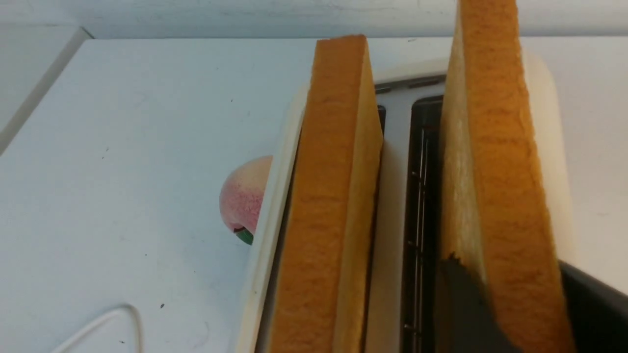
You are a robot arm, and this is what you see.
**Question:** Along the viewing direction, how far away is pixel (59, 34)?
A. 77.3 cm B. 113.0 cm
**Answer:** A. 77.3 cm

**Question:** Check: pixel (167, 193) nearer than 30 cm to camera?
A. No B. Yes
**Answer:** A. No

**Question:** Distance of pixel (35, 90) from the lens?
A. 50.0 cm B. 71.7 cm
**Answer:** B. 71.7 cm

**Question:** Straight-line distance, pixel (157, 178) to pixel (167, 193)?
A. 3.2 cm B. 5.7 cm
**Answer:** A. 3.2 cm

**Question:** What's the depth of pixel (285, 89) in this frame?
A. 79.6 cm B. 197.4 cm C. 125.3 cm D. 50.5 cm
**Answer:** D. 50.5 cm

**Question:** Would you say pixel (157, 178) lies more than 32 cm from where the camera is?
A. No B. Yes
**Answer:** B. Yes

